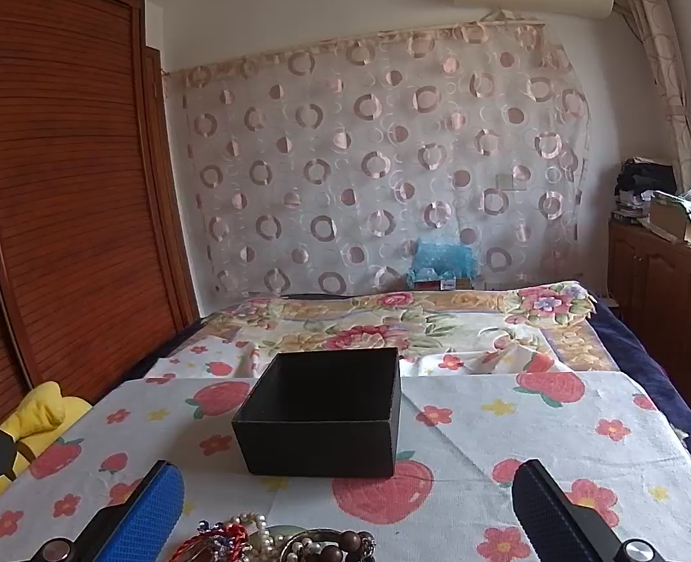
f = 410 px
Can you tell how much farther the camera is from the spot at 236,182 than from the spot at 468,465?
A. 73.9 cm B. 195.1 cm C. 120.1 cm
B
How much larger is the depth of the spot at 648,447 than that of the spot at 168,483?
A. 16.3 cm B. 30.5 cm C. 57.2 cm D. 8.7 cm
A
From the camera's point of view, which is nearer: the spot at 332,149 or the spot at 619,409?
A. the spot at 619,409 B. the spot at 332,149
A
